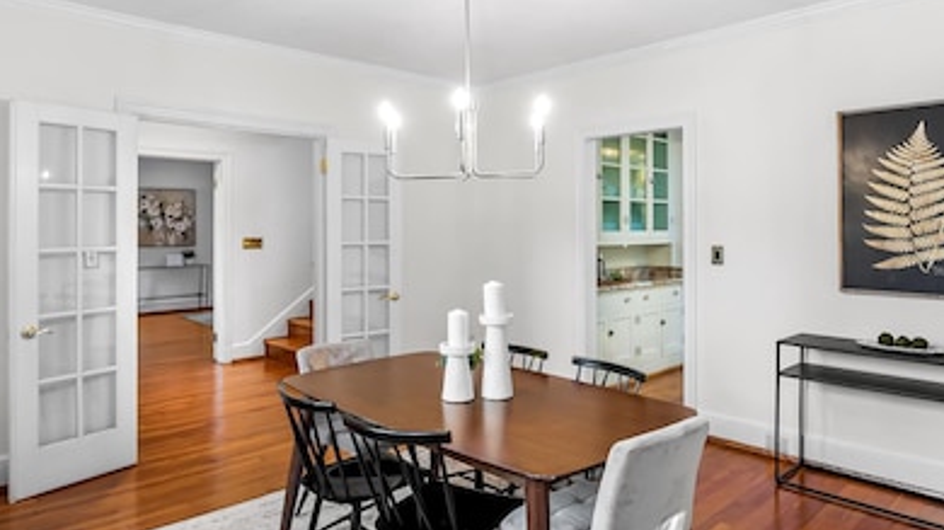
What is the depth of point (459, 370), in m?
2.525
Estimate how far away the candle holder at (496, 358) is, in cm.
257.6
